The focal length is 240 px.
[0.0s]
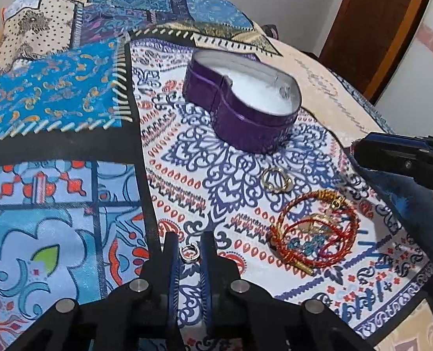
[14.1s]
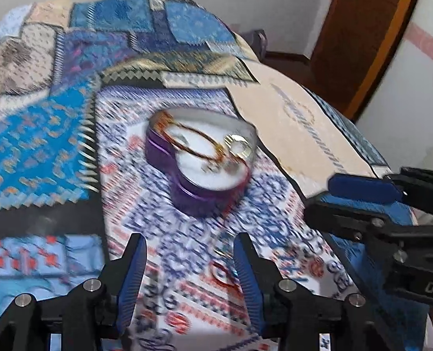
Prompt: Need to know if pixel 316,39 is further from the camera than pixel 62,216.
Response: Yes

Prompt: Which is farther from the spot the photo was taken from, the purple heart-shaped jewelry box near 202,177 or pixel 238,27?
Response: Pixel 238,27

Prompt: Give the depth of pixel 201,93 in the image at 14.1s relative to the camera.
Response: About 29.8 cm

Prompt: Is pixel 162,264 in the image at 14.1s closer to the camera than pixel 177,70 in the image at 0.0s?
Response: Yes

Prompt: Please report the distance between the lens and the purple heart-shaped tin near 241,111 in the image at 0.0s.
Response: About 15.1 cm

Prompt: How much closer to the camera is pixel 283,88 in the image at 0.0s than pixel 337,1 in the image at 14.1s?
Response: 123.3 cm

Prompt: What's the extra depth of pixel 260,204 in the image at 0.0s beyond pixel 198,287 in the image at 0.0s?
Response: About 3.3 cm

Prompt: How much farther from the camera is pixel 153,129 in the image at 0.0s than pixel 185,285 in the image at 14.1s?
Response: 2.7 cm

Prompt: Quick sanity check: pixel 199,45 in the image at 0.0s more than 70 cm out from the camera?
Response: No

